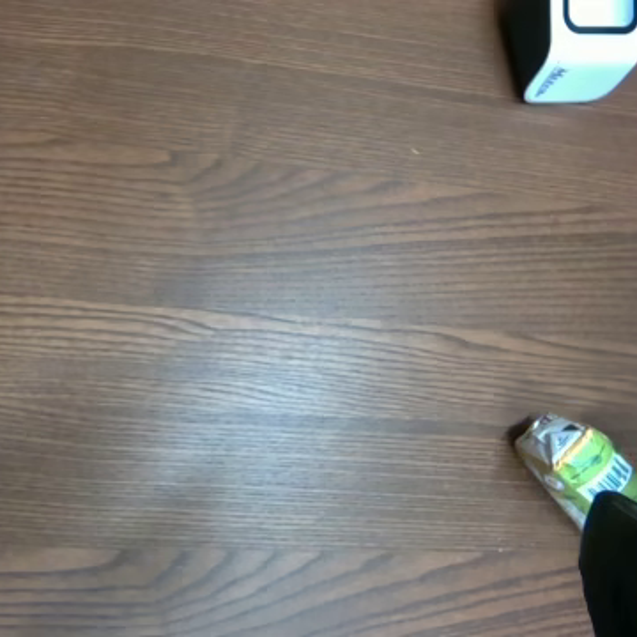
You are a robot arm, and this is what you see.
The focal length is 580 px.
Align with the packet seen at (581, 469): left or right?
right
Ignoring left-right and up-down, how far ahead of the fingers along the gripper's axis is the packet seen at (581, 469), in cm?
22.2
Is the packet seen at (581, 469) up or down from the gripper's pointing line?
down
